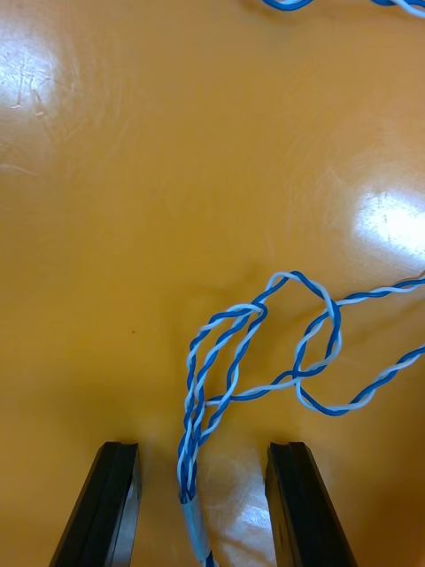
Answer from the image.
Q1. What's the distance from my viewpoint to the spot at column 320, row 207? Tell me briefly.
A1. Maybe 0.088 m.

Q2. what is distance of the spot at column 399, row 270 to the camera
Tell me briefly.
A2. Depth: 0.092 m.

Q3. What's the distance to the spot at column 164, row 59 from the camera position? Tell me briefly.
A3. It's roughly 0.080 m from the lens.

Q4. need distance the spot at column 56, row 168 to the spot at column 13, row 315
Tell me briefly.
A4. Just about 0.040 m.

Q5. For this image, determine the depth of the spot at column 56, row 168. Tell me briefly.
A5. I'd estimate 0.084 m.

